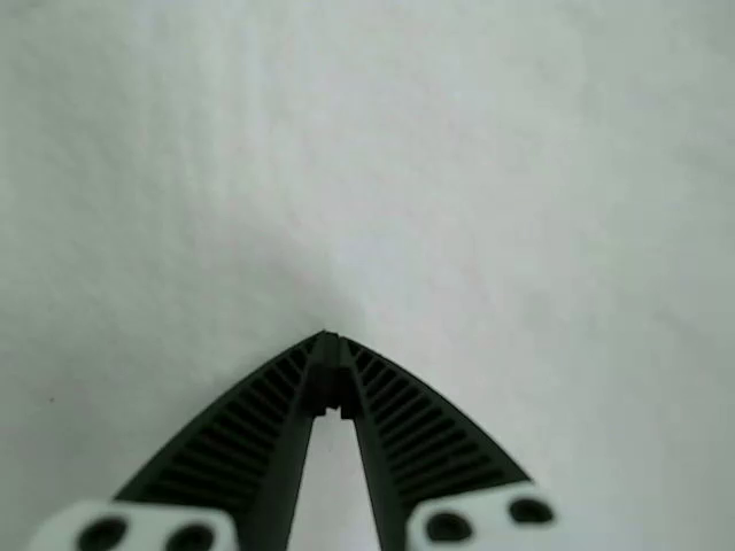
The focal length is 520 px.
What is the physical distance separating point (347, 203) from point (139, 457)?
0.090 metres

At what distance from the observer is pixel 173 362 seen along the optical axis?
0.135 metres

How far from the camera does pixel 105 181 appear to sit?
0.423ft

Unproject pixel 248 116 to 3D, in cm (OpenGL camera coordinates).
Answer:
(-2.8, 3.7, -12.2)

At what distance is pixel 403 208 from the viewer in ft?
0.397

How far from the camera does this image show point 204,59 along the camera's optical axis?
0.121 metres

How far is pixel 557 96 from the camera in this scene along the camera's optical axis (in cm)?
11.3

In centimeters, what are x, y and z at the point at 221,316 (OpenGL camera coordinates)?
(-3.7, -1.1, -13.1)

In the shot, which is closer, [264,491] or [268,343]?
[264,491]

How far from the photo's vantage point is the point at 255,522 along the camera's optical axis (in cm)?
7.8

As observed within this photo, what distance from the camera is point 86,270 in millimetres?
134

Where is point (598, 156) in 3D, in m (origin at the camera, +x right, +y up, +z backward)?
(0.051, 0.026, -0.114)

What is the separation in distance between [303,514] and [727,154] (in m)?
0.132

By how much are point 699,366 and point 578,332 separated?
28mm

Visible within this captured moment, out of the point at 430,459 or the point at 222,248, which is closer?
the point at 430,459

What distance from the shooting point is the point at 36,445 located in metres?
0.144

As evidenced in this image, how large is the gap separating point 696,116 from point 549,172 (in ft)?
0.104

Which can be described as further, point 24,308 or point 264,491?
point 24,308

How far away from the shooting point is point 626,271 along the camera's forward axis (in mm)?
118

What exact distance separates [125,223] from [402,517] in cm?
9.7

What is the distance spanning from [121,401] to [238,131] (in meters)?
0.078
